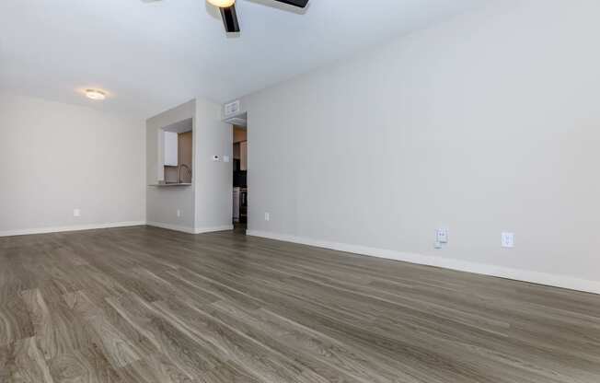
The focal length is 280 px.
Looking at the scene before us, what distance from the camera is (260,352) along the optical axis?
1.15 m

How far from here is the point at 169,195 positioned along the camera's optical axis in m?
5.29

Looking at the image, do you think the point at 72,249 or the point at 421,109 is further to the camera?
the point at 72,249

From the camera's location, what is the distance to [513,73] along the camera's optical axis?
2.16 m

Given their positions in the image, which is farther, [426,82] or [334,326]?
[426,82]

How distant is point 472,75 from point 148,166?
19.2 feet

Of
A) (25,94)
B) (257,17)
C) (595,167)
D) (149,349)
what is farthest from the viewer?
(25,94)

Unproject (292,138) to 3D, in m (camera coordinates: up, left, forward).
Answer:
(0.72, 0.11, 3.77)

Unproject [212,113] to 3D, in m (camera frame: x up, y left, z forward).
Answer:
(1.35, 1.53, 4.81)

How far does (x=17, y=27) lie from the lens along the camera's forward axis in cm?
255

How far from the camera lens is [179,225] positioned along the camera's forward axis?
16.4ft

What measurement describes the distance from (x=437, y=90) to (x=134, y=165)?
573cm

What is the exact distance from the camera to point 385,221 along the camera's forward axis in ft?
9.40

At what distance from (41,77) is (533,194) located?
5.69 m

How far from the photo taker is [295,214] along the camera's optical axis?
12.3 feet

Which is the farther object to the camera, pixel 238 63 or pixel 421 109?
pixel 238 63

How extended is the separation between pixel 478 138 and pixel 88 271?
347cm

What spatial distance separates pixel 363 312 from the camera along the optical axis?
5.05ft

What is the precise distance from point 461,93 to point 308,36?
1.52 m

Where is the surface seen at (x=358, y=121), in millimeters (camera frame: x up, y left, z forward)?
(777, -653, 3088)

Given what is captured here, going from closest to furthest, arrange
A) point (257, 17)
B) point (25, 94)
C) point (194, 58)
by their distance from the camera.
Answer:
point (257, 17), point (194, 58), point (25, 94)

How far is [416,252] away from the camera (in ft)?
8.66

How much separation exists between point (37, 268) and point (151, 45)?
2.38 meters
